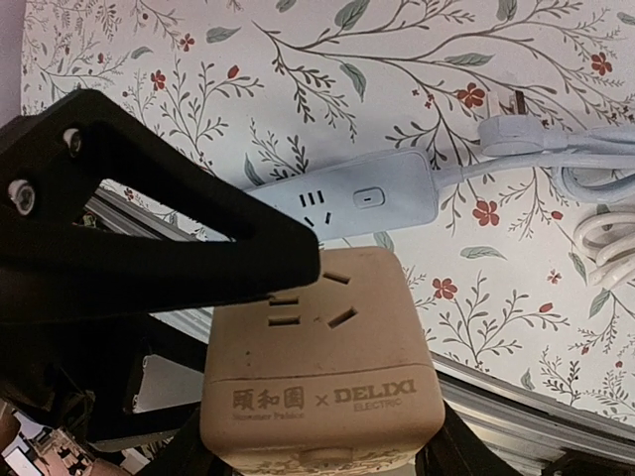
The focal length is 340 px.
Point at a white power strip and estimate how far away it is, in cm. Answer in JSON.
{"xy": [375, 192], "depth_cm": 19.1}
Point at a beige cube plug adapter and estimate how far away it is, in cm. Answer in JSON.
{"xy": [322, 384], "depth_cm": 6.8}
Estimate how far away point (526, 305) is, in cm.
20.9
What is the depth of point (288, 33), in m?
0.20
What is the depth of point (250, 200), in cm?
7.9
